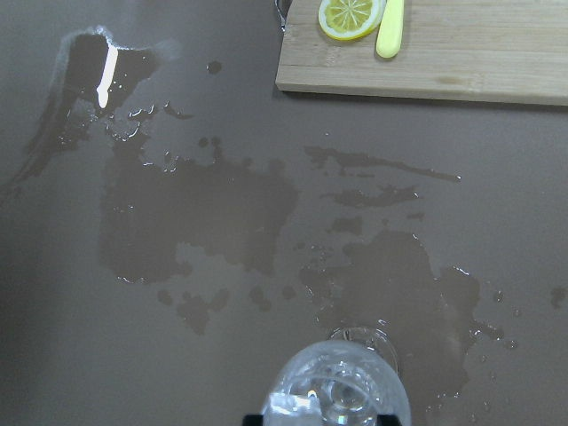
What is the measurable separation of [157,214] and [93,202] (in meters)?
0.082

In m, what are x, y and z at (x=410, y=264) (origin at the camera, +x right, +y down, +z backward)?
(0.112, 0.047, -0.367)

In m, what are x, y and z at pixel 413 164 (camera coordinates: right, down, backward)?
(0.119, -0.044, -0.381)

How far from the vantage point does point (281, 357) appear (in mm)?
380

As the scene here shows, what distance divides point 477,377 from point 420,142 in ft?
0.686

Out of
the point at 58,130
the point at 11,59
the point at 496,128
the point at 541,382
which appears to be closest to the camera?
the point at 541,382

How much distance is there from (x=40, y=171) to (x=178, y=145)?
18.0 cm

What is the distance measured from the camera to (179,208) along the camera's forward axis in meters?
0.432

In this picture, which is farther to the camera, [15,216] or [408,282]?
[15,216]

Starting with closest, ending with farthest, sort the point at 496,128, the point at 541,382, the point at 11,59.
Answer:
1. the point at 541,382
2. the point at 496,128
3. the point at 11,59

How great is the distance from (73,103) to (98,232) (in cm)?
16.5

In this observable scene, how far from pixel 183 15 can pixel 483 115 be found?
34.3cm

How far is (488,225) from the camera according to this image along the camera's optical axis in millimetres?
356

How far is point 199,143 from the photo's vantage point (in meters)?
0.439

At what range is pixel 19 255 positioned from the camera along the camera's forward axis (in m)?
0.471

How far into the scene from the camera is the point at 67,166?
476 mm

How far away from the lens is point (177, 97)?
17.95 inches

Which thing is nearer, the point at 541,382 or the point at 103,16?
the point at 541,382

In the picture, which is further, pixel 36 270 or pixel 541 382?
pixel 36 270

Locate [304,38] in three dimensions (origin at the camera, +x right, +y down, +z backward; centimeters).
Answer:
(2.0, -17.3, -41.0)

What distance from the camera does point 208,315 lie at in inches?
15.91

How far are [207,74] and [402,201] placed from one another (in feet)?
0.821

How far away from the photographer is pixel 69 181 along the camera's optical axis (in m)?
0.472
